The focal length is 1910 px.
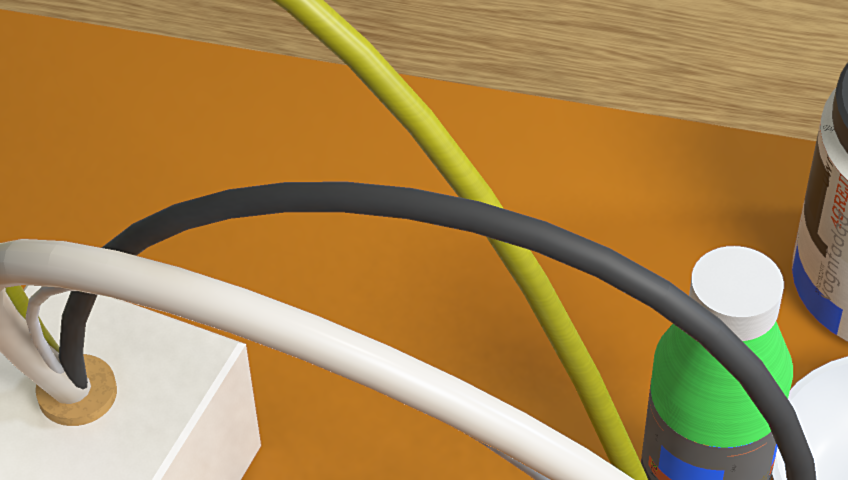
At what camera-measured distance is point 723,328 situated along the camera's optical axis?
0.519 meters

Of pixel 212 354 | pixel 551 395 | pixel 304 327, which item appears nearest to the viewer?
pixel 304 327

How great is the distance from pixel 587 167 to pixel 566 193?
0.061 feet

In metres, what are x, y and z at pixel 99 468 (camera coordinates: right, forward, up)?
(-0.116, 0.681, -0.082)

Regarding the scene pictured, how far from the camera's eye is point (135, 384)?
0.705 m

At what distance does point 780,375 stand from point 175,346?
0.738 ft

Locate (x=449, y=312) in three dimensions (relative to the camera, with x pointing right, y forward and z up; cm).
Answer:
(1.1, 81.5, -3.1)

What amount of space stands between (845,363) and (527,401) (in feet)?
0.423

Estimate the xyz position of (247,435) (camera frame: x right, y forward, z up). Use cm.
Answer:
(-7.0, 75.1, -7.7)

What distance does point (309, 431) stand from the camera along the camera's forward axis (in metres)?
0.777

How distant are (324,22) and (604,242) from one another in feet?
1.111

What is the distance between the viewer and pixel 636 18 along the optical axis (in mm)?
1822

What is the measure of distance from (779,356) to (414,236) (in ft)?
0.776

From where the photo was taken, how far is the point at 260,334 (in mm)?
545

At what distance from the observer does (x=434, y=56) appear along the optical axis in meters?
1.794

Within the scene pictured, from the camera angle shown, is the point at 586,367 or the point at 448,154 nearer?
the point at 448,154

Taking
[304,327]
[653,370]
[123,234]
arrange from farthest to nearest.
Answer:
[653,370]
[123,234]
[304,327]

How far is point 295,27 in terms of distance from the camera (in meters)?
1.823

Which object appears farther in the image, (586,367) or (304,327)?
(586,367)

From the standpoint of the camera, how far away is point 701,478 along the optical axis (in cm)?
67.5

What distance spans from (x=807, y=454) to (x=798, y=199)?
32.1 cm

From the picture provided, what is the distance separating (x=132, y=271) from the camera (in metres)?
0.547

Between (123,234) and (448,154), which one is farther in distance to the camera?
(123,234)
